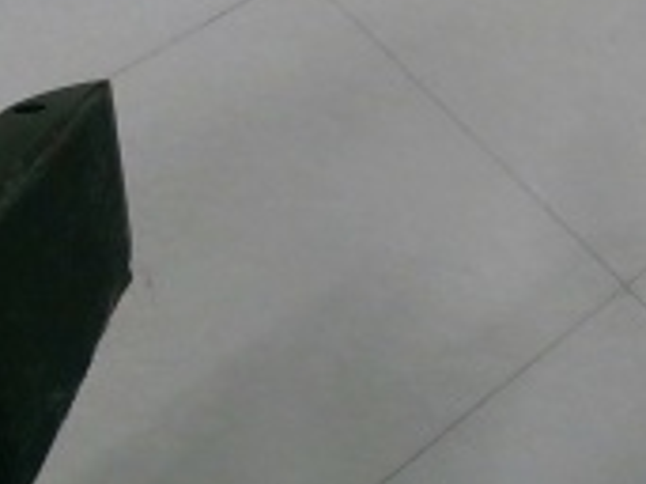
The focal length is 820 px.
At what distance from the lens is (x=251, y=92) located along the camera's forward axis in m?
0.15

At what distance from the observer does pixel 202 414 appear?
0.12 m

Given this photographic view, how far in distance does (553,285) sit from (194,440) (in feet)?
0.20

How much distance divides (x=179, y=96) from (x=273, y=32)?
0.075 ft

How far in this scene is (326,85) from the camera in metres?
0.15

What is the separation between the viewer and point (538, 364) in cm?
12.4

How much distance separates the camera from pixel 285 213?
5.51 inches

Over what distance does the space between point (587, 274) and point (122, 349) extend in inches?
2.94

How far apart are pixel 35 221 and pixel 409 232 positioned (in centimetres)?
6.9

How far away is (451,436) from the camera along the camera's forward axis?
0.12m

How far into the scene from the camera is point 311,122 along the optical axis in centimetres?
14.9

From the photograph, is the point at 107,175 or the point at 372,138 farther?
the point at 372,138

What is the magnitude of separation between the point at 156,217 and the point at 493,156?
59 mm

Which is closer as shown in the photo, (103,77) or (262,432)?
(262,432)

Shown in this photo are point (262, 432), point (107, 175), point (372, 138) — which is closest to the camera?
point (107, 175)

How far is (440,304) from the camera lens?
0.426 ft

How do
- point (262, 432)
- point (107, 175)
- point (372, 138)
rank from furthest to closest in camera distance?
1. point (372, 138)
2. point (262, 432)
3. point (107, 175)

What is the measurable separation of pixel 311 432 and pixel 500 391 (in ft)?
0.09

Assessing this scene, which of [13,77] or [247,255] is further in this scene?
[13,77]

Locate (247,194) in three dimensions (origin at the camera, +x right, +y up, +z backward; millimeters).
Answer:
(-13, 8, -142)

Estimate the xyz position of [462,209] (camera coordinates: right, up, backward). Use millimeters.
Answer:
(24, 6, -138)

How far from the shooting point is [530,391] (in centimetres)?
12.2

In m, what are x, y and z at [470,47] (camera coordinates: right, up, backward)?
(0.028, 0.037, -0.154)
